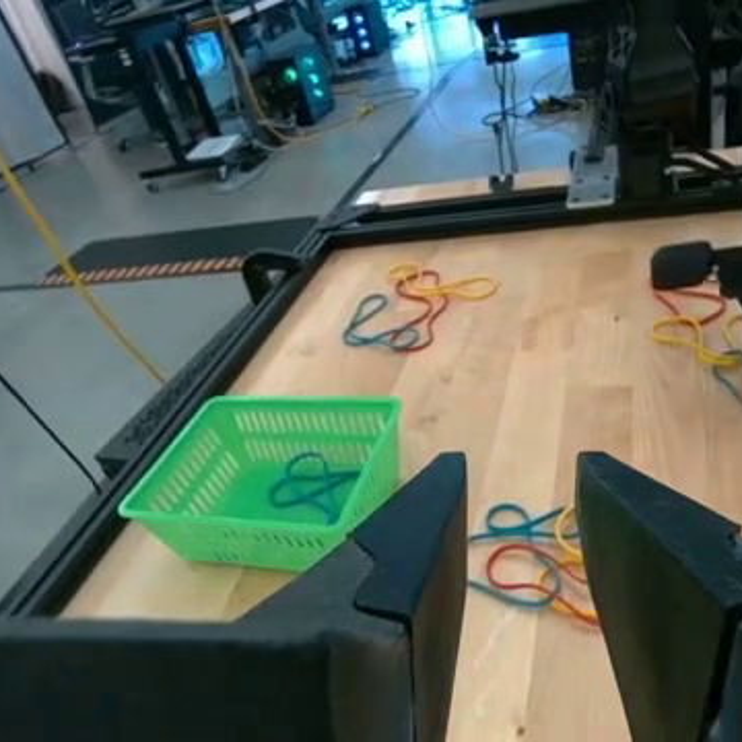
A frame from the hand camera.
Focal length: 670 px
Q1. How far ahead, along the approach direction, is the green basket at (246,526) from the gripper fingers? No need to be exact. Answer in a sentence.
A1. In the pointing direction, the distance still to close between the jaws and the green basket at (246,526) is 9 in.

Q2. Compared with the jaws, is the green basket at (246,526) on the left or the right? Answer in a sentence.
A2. The green basket at (246,526) lies to the gripper's left.

